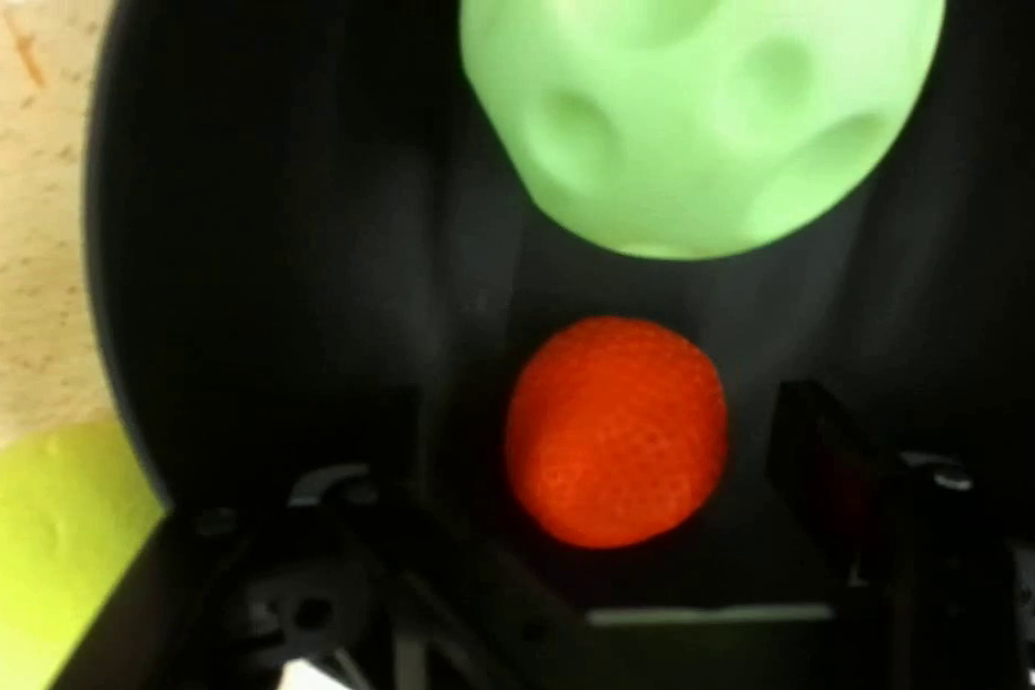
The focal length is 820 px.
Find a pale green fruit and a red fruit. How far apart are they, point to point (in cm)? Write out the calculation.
Pale green fruit: at (698, 122), depth ≈ 9.5 cm
Red fruit: at (618, 431), depth ≈ 14.1 cm
Difference in the image plane ≈ 3.8 cm
Depth difference = 14.1 - 9.5 = 4.6 cm
Straight-line distance = sqrt(difference in the image plane^2 + depth difference^2) = sqrt(3.8^2 + 4.6^2) = 6.0 cm
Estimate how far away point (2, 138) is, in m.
0.15
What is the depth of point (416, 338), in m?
0.17
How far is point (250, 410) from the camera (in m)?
0.13
